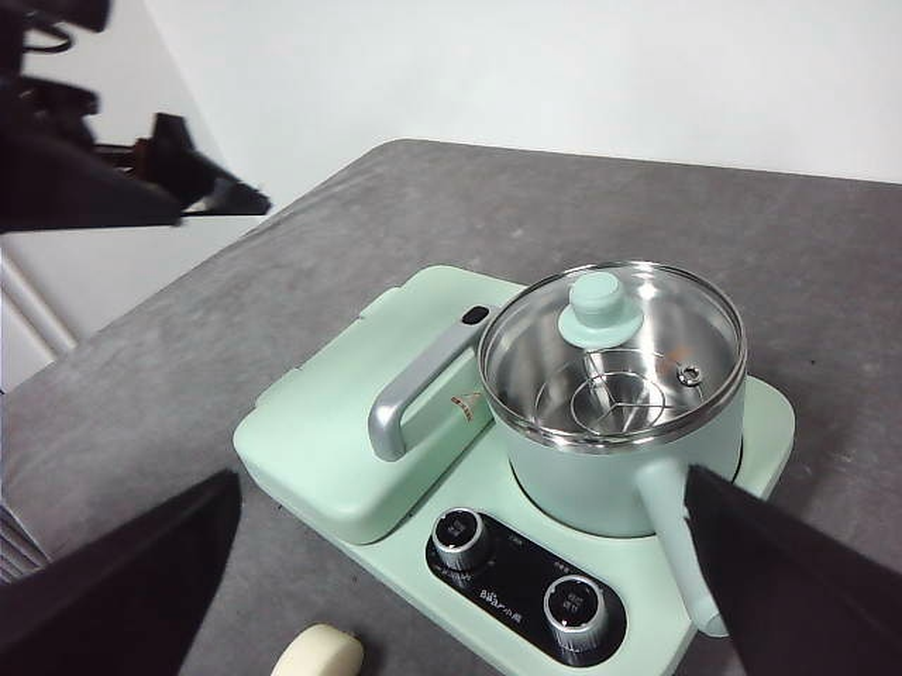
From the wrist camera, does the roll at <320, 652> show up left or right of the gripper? left
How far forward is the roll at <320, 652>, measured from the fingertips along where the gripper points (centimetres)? 19.2
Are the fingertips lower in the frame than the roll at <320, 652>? no
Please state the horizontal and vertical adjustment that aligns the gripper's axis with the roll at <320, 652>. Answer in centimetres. 8.8 left, then 25.2 down
